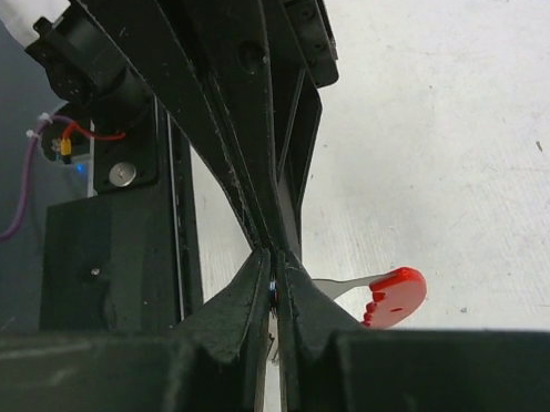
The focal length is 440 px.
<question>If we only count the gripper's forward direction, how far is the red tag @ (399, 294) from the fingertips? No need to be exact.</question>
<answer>1 centimetre.</answer>
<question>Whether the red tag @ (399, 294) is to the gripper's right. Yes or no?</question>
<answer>Yes.</answer>
